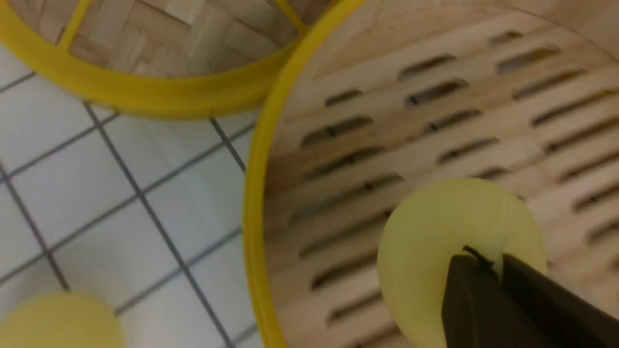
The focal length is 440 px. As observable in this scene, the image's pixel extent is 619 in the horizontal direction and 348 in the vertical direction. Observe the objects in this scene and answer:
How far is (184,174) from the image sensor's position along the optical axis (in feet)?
0.703

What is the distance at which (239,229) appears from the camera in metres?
0.211

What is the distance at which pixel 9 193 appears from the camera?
20.5cm

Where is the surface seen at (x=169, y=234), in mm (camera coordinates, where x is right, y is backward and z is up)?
(-67, -208, -26)

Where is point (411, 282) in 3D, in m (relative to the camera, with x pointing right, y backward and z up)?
(0.026, -0.114, -0.027)

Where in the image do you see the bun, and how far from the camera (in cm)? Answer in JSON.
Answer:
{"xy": [435, 227], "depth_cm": 11.5}

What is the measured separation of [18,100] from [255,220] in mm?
150

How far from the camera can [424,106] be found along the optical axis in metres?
0.197

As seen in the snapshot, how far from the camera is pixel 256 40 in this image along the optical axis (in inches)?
8.23

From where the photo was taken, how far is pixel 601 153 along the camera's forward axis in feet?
0.667

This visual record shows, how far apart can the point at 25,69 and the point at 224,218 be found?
0.408 feet

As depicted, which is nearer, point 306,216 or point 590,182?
point 306,216

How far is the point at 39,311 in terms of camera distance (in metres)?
0.189

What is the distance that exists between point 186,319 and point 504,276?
0.482 feet

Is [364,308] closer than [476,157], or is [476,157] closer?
[364,308]

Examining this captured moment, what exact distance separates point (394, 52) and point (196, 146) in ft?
0.345

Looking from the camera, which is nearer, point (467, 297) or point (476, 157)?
point (467, 297)

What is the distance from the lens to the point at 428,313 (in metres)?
0.113
